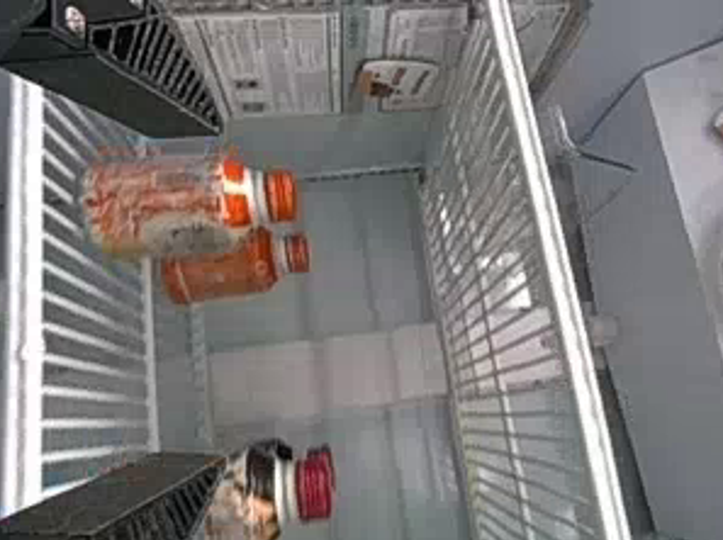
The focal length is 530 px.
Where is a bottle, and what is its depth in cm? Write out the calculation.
Position in the image: (242, 273)
Endpoints: (169, 291), (306, 243)
Size in pixels = √((306 − 169)² + (291 − 243)²) = 145 px
Physical size ≈ 12.8 cm
Depth = focal length × physical size / size in pixels = 530 × 12.8 / 145 = 46.8 cm
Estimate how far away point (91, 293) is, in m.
0.337
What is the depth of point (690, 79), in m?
0.497
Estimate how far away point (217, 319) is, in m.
0.614
